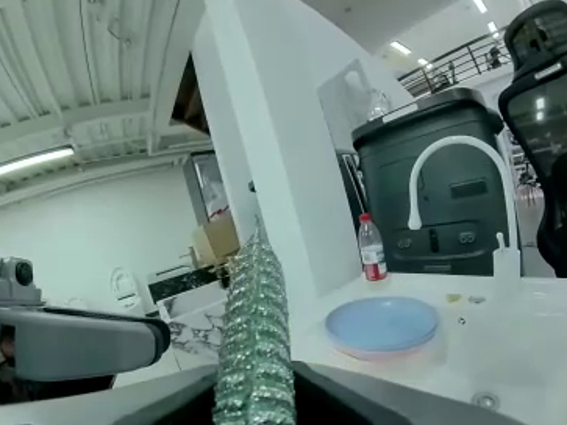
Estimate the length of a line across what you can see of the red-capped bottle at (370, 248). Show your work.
Real size ≈ 19.7 cm
Endpoints: (365, 212), (376, 280)
Size in the image = sqrt((376 - 365)^2 + (280 - 212)^2) = 69 px
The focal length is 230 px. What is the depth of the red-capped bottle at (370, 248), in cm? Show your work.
Distance = focal length * real size / size in the image = 230 * 19.7 / 69 = 65.7 cm
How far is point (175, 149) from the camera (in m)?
3.578
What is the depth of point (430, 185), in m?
0.705
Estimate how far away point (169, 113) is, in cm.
255.7
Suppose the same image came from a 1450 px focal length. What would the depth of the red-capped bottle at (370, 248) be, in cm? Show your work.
Distance = focal length * real size / size in the image = 1450 * 19.7 / 69 = 414.0 cm
